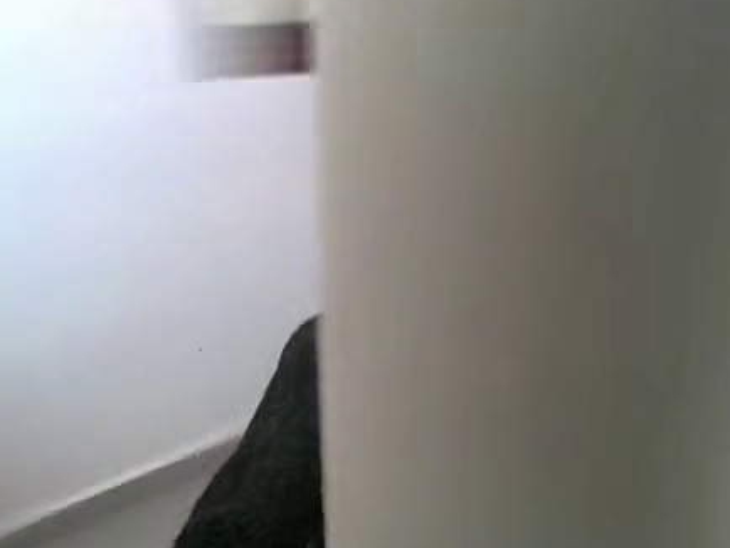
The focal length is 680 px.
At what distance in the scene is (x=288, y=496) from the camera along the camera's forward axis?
6.9cm

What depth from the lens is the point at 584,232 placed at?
0.051 meters

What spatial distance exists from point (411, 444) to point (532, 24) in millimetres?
33

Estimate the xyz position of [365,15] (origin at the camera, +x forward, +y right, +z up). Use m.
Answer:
(0.055, 0.000, 0.020)

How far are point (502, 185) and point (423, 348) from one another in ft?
0.046

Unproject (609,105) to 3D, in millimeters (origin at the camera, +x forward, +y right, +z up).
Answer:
(50, 18, 13)

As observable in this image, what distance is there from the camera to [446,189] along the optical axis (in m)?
0.054

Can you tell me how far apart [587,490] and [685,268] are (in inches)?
0.75

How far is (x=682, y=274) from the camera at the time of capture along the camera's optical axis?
5.2 cm

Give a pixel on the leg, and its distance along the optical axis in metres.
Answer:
(586, 326), 0.051 metres

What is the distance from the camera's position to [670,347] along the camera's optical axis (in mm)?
53

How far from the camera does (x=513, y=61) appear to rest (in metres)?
0.051

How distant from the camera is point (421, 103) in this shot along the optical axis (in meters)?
0.054

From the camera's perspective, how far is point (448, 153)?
54 mm
